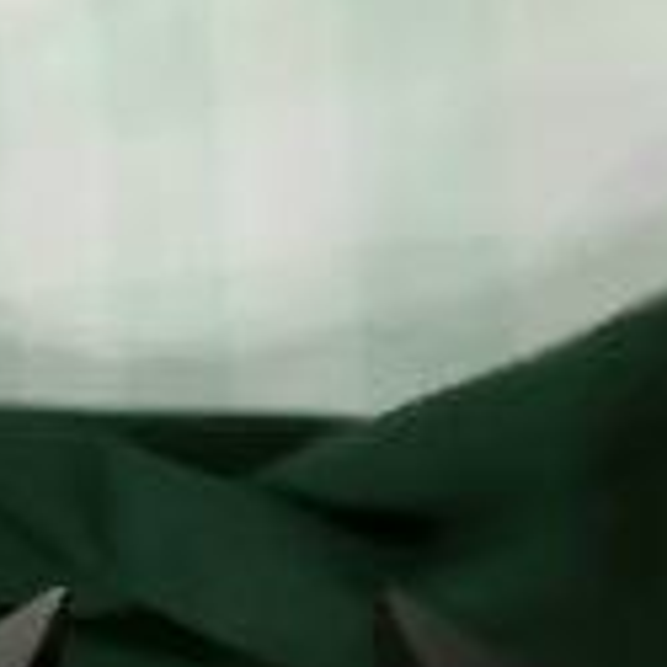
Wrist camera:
Of the surface at [573, 269] and the surface at [18, 530], which lies nearer to the camera? Tell me briefly.
=> Should be the surface at [573, 269].
How far into the scene is the surface at [258, 328], counting from the camera (cm)? Tell me briefly.
=> Depth: 32.8 centimetres.
How far does the surface at [258, 328] sit from the surface at [354, 13] (cm)? Tell me briefly.
=> approx 8.4 centimetres
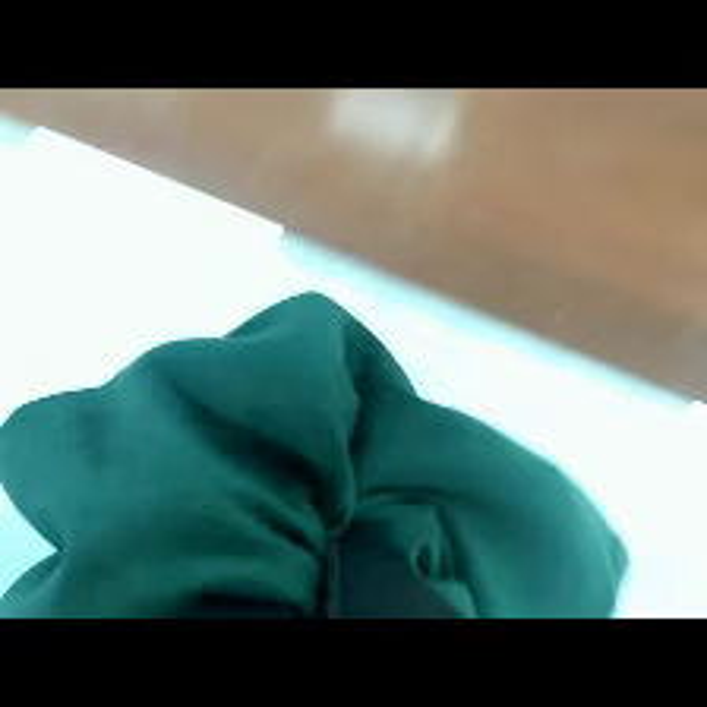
How far into the scene is the surface at [658, 512], counting from the camera (cm)? Tell me briefly.
=> Depth: 58.2 centimetres.
How far does the surface at [673, 560] sit from the surface at [658, 512] (cm)? Tell me briefly.
=> approx 3.8 centimetres
